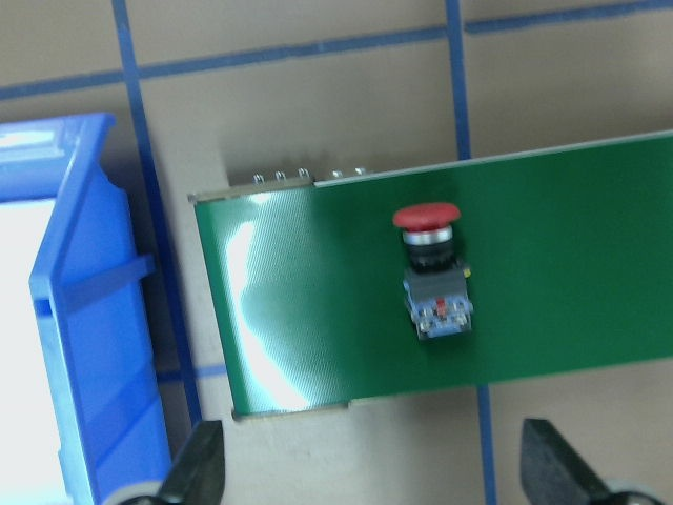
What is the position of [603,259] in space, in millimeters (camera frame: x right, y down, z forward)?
(170, 3, 314)

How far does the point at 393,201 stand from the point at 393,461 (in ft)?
0.774

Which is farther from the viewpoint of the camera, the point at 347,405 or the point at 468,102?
the point at 468,102

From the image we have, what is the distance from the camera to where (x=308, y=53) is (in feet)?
1.173

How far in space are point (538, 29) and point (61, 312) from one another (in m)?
0.363

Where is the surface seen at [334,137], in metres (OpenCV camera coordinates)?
(-0.003, -0.089, 0.368)

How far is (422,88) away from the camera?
1.187 ft

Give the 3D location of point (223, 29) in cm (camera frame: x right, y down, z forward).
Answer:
(-8.4, -16.3, 35.5)

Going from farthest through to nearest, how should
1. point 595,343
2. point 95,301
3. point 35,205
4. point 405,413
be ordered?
1. point 405,413
2. point 35,205
3. point 595,343
4. point 95,301

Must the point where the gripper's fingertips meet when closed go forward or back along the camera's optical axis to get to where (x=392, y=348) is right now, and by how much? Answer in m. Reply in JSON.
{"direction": "forward", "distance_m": 0.164}

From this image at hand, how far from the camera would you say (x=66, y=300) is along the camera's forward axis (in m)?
0.263

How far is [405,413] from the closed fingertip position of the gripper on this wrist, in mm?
263

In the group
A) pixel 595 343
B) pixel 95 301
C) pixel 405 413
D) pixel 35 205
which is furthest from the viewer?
pixel 405 413

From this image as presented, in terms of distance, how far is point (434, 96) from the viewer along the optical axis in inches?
14.28

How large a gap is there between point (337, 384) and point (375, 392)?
2.7cm

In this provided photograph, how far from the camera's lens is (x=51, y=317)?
25.1 centimetres

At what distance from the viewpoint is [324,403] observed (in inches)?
13.02

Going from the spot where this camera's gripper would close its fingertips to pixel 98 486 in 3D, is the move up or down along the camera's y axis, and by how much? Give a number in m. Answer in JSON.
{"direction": "down", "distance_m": 0.075}

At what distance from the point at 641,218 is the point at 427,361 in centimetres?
16.4

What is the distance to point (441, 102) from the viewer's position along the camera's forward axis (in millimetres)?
364

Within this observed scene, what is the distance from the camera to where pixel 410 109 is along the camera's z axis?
14.35 inches

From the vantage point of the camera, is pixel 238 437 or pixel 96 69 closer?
pixel 96 69

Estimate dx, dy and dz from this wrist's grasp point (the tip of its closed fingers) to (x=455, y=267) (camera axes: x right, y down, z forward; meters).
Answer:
(0.061, -0.049, 0.146)

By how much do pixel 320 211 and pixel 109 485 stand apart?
8.54 inches

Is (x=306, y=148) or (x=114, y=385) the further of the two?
(x=306, y=148)

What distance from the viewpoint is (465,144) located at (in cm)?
36.9

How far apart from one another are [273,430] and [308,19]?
1.069 feet
